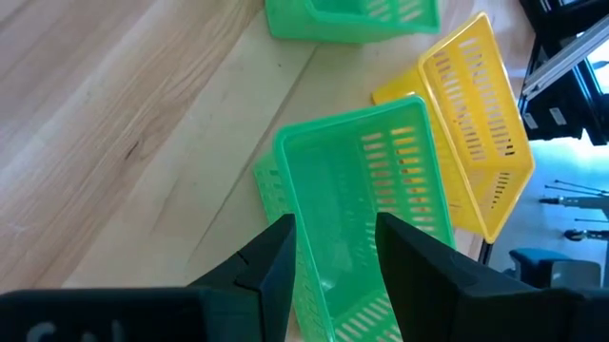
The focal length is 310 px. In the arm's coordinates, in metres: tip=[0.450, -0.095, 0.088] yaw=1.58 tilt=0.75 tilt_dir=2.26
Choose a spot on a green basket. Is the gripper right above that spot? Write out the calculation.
Green basket: pixel (371, 191)
Spot straight below the gripper: (236, 218)
Error right in the image ≈ 0.106 m
Error up in the image ≈ 0.017 m
Image right, in the arm's axes = (cos(yaw), sin(yaw)) = (cos(1.58), sin(1.58)) = (-0.009, 1.000)
Image up, in the arm's axes = (-sin(yaw), cos(yaw)) = (-1.000, -0.009)
Move = error right × image right + error up × image up = 0.106 × (-0.009, 1.000) + 0.017 × (-1.000, -0.009) = (-0.018, 0.106) m
Target = tip + move = (0.450, -0.095) + (-0.018, 0.106) = (0.432, 0.011) m
Distance to move = √((-0.018)² + 0.106²) = 0.108 m
Lined up (within 0.02 m)? 0.108 ≥ 0.02, so no
